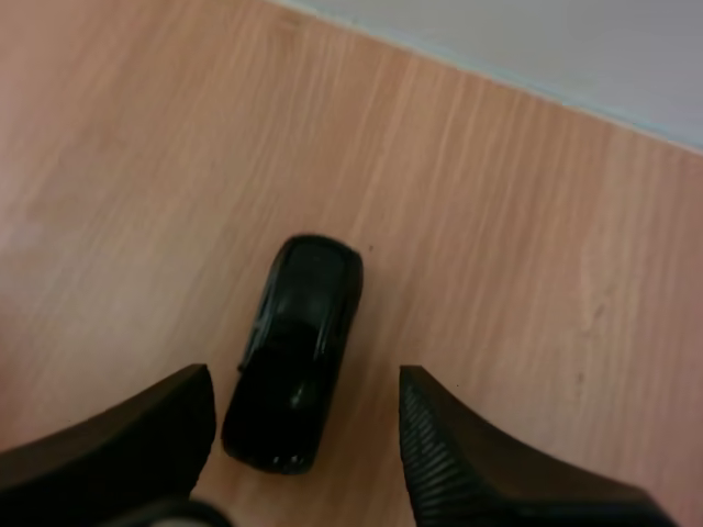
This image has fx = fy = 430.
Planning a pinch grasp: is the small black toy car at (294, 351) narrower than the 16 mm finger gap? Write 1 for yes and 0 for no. 0
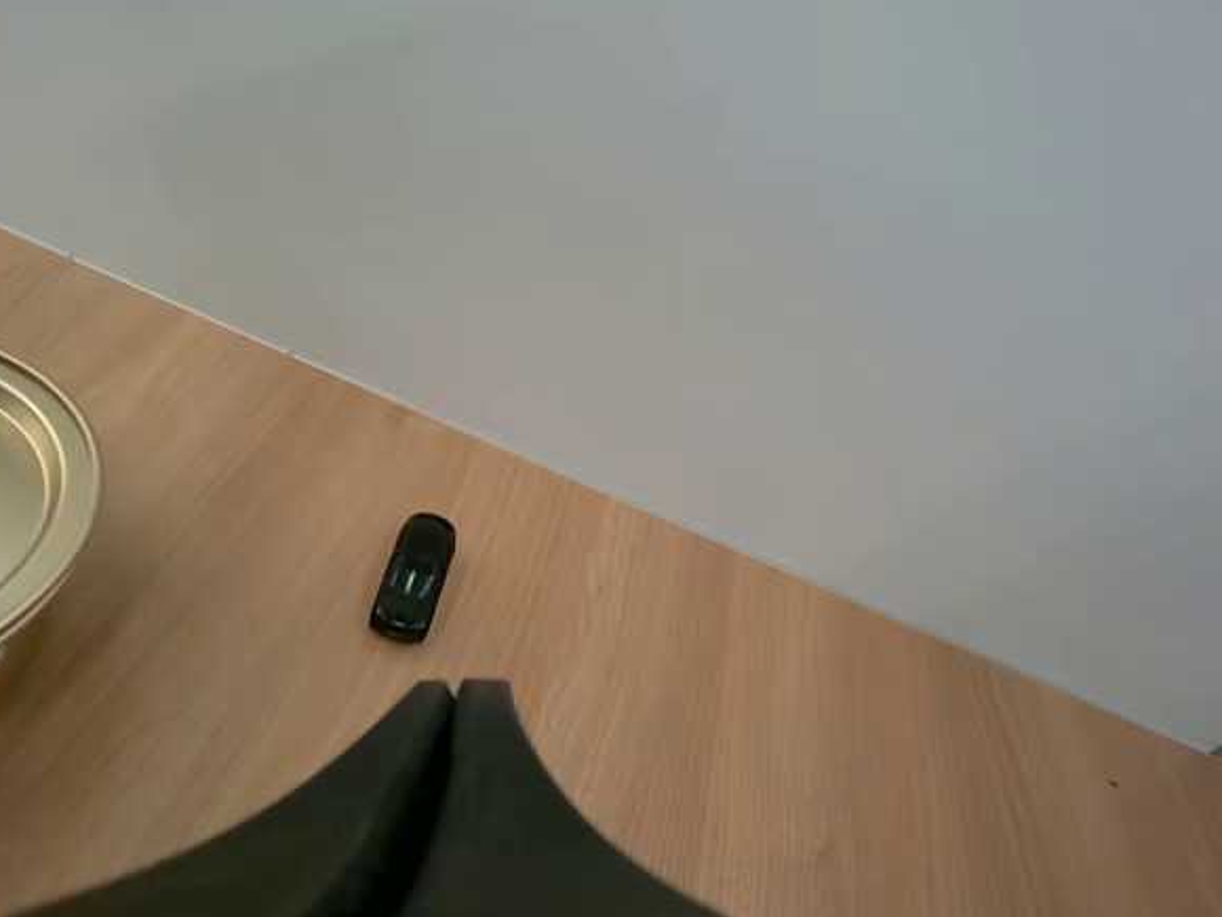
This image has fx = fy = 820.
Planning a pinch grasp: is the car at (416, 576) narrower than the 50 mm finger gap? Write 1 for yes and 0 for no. 1
